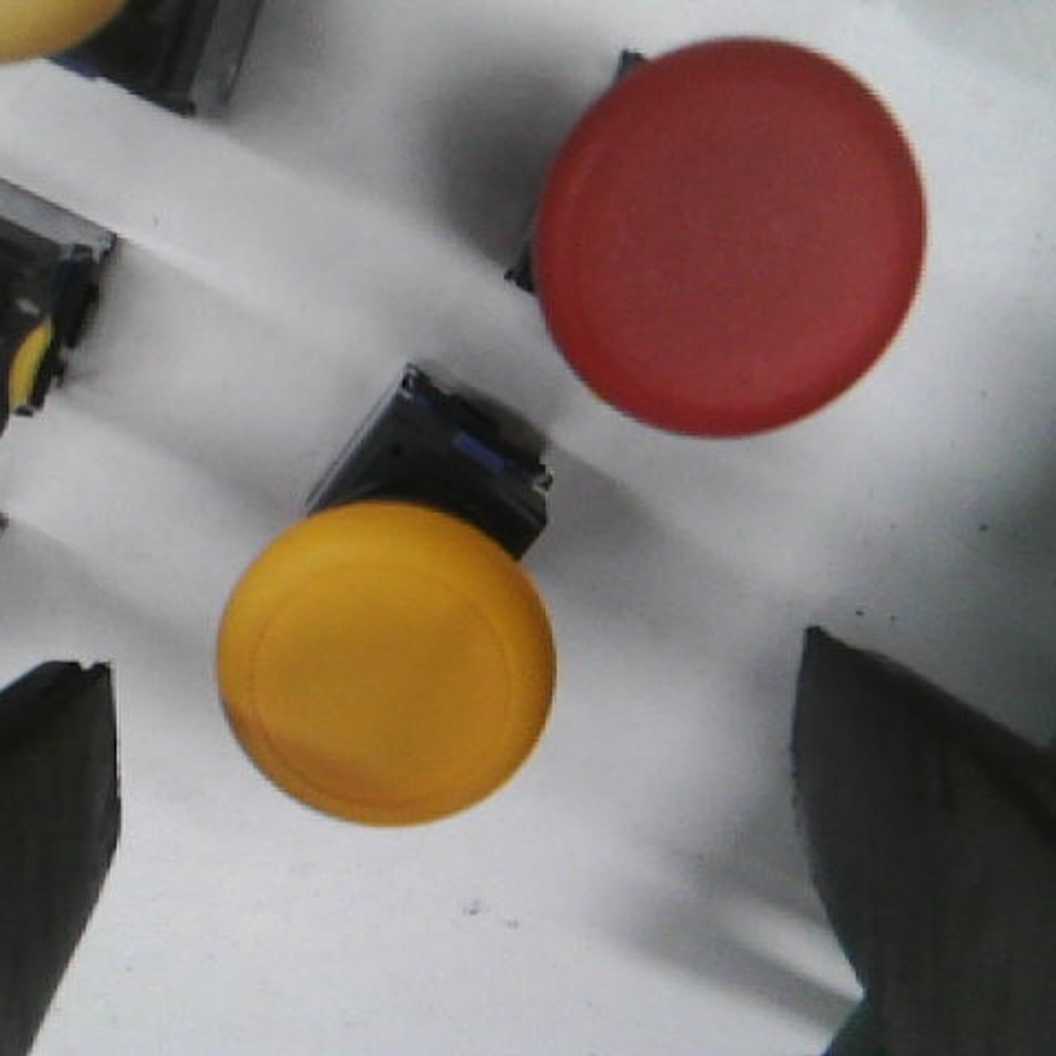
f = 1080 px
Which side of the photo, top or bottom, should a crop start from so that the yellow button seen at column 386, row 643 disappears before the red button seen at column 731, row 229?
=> Bottom
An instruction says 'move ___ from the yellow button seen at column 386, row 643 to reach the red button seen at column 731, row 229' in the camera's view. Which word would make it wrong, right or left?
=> Left
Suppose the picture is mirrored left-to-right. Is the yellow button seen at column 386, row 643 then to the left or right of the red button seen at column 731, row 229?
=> Right
